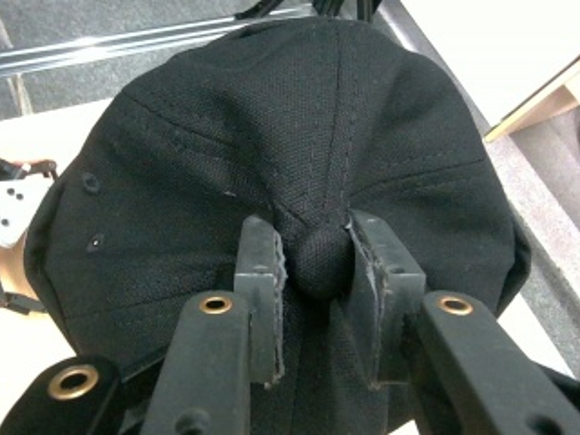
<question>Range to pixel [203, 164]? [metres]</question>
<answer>0.112 metres</answer>
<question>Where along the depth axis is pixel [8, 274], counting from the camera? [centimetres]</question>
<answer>35.1 centimetres</answer>
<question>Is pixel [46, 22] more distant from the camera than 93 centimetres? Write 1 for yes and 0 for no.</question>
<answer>1</answer>
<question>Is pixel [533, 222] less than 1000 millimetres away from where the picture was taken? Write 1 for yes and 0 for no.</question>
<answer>0</answer>
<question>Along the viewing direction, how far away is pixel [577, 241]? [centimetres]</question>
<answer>142.7 centimetres</answer>
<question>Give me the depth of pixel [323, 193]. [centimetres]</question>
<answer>10.0 centimetres</answer>
